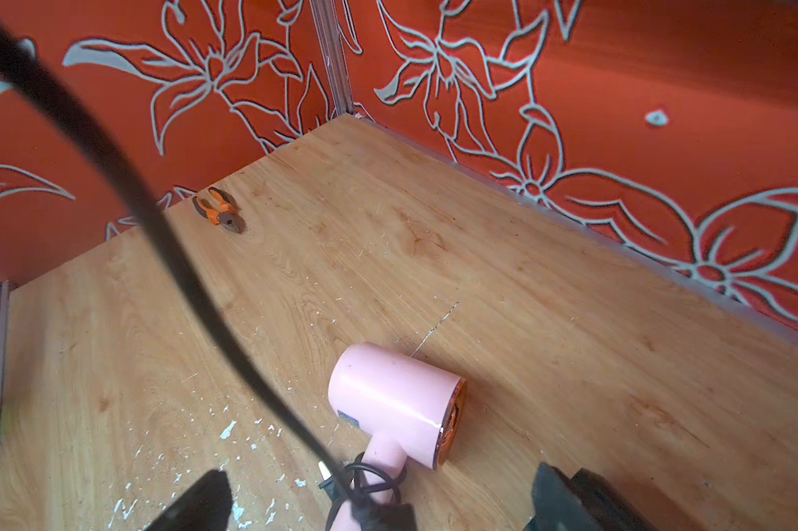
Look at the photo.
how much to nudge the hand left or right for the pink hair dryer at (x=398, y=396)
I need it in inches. right 0.4 in
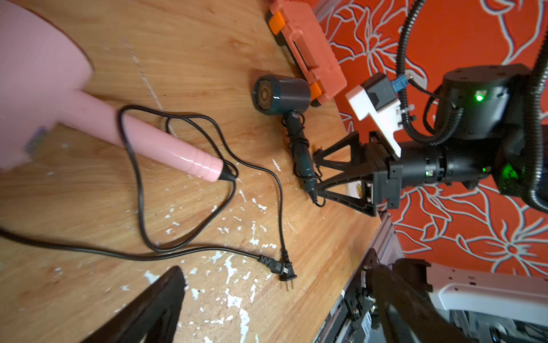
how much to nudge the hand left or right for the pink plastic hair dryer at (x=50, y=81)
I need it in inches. left 7.0 in
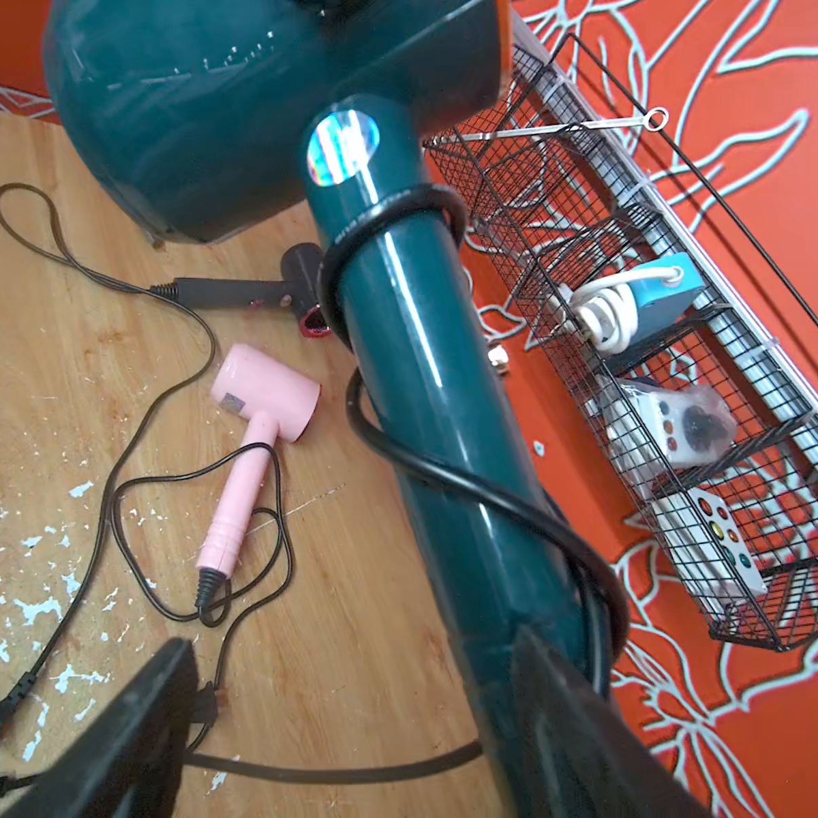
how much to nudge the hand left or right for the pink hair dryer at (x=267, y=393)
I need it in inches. left 4.0 in
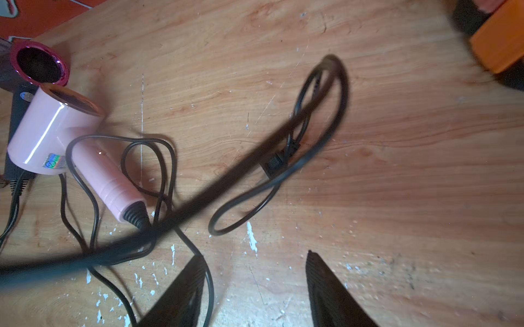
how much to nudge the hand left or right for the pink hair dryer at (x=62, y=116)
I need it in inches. left 10.6 in
